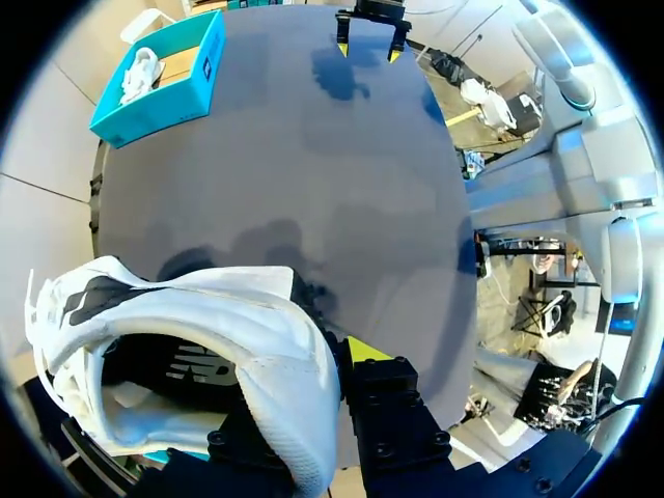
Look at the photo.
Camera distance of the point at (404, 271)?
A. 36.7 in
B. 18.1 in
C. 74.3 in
B.
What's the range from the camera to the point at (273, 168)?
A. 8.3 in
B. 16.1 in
B.
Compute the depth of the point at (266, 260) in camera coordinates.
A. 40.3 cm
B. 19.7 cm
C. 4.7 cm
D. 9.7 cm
A.
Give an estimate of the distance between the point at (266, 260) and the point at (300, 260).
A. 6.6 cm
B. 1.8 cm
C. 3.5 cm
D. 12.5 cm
A.
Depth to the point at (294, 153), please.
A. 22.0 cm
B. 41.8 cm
B.
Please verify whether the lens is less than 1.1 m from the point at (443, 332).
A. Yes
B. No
A.
